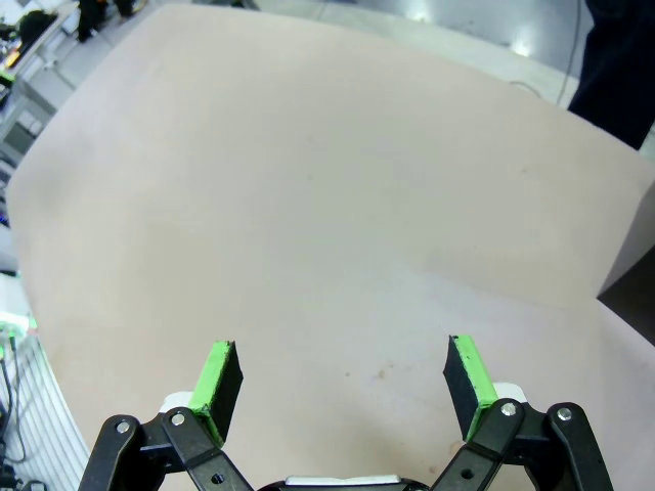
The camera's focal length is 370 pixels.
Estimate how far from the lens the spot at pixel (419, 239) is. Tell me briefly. It's 30.0 centimetres away.
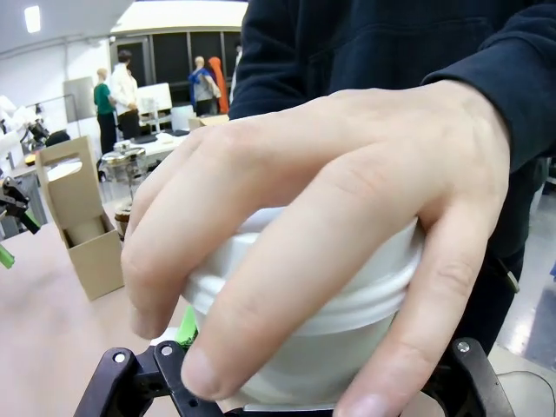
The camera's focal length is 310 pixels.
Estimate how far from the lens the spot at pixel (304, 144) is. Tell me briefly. It's 7.7 centimetres away.
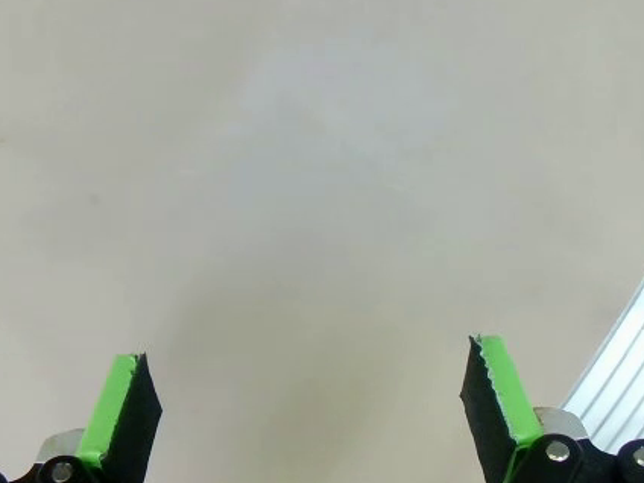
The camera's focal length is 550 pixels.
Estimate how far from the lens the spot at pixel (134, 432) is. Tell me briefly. It's 11.6 centimetres away.
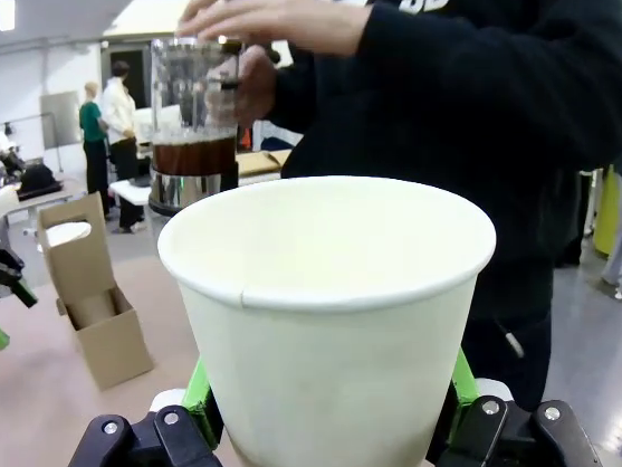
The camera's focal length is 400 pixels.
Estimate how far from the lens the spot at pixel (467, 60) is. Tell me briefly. It's 27.4 centimetres away.
